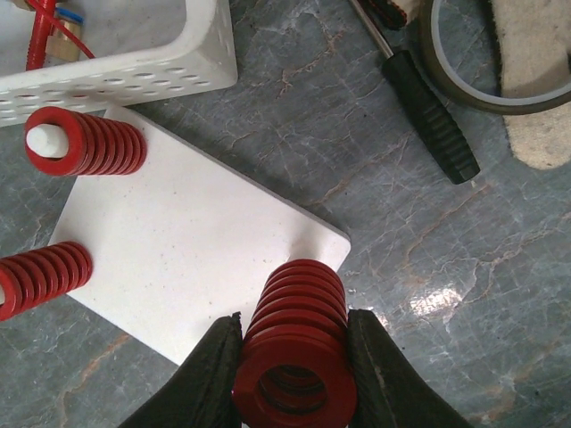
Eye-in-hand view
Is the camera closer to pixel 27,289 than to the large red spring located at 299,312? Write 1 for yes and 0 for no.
0
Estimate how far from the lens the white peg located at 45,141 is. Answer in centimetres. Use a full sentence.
The depth of the white peg located at 45,141 is 14.1 centimetres.
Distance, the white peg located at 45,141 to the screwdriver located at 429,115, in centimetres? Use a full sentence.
The segment joining the white peg located at 45,141 and the screwdriver located at 429,115 has a length of 17.4 centimetres.
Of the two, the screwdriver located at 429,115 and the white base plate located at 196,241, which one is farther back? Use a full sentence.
Comparing how far the screwdriver located at 429,115 and the white base plate located at 196,241 are from the camera, the farther is the white base plate.
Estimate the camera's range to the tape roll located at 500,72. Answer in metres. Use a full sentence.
Relative to the camera, the tape roll located at 500,72 sits at a depth of 0.177 metres.
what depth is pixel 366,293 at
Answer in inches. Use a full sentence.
From where the picture was taken, pixel 366,293 is about 8.0 inches away.
